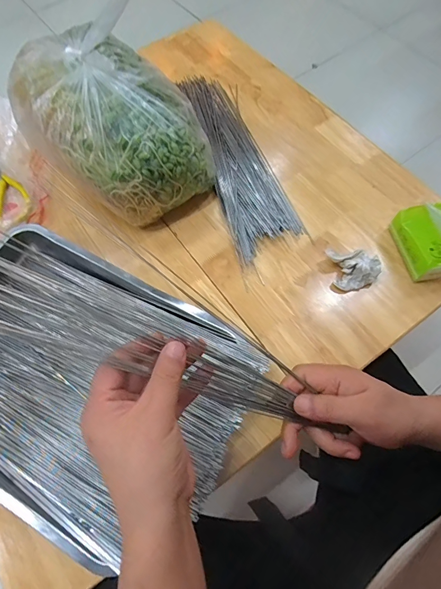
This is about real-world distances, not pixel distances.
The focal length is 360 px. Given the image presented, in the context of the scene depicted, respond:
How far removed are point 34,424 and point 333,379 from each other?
342mm

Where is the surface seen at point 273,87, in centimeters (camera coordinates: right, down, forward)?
(10.2, -39.7, 68.2)

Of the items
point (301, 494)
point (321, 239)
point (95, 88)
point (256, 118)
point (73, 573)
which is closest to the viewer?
point (73, 573)

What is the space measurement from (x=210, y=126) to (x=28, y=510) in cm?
61.0

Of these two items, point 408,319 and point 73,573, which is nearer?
point 73,573

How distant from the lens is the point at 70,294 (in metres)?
0.487

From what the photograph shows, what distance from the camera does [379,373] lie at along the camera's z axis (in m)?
0.531

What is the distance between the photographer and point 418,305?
0.492 metres

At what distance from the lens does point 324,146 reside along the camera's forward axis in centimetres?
62.2

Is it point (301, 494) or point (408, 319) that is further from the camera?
point (301, 494)

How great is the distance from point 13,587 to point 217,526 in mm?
255

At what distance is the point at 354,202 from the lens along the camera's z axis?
22.28 inches

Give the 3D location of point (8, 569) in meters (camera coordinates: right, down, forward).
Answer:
(-0.228, 0.296, 0.383)

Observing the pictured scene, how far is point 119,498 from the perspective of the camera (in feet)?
0.792

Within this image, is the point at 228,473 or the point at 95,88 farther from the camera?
the point at 95,88

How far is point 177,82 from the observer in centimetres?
69.0

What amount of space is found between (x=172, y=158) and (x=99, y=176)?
3.86 inches

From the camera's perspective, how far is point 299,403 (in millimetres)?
325

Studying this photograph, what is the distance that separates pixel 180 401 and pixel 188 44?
30.47 inches

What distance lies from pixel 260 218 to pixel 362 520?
436 millimetres

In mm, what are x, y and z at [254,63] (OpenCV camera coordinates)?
(69, -465, 717)

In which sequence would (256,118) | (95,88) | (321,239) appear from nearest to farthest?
(95,88), (321,239), (256,118)

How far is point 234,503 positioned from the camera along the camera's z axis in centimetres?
87.6
